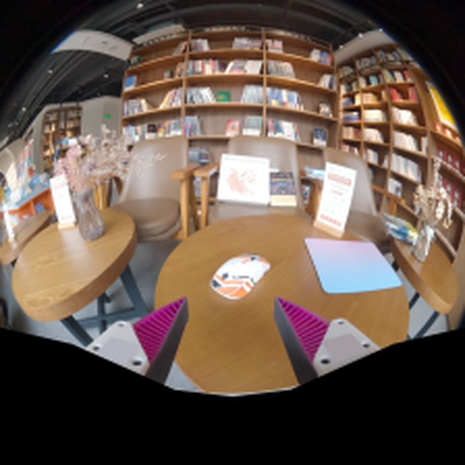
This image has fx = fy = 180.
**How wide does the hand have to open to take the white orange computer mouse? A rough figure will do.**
0.06 meters

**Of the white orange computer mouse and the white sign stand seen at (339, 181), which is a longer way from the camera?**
the white sign stand

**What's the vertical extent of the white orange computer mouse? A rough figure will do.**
0.03 meters

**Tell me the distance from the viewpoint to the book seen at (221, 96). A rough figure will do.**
1.63 meters

